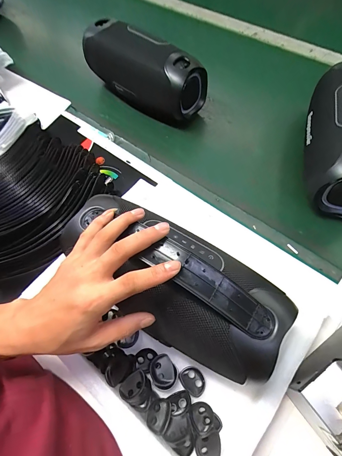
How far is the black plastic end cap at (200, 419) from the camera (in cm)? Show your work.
Edges: (202, 402), (202, 436)
Actual size ≈ 4.1 cm
Apparent size = 436 - 402 = 34 px
Focal length ≈ 260 px
Depth = focal length * actual size / apparent size = 260 * 4.1 / 34 = 31.4 cm
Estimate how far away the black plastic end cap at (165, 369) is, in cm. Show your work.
Edges: (163, 353), (163, 390)
Actual size ≈ 4.7 cm
Apparent size = 390 - 353 = 37 px
Depth = focal length * actual size / apparent size = 260 * 4.7 / 37 = 33.0 cm
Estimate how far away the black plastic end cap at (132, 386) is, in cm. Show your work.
Edges: (144, 374), (121, 398)
Actual size ≈ 4.1 cm
Apparent size = sqrt((144 - 121)^2 + (398 - 374)^2) = 33 px
Depth = focal length * actual size / apparent size = 260 * 4.1 / 33 = 32.3 cm
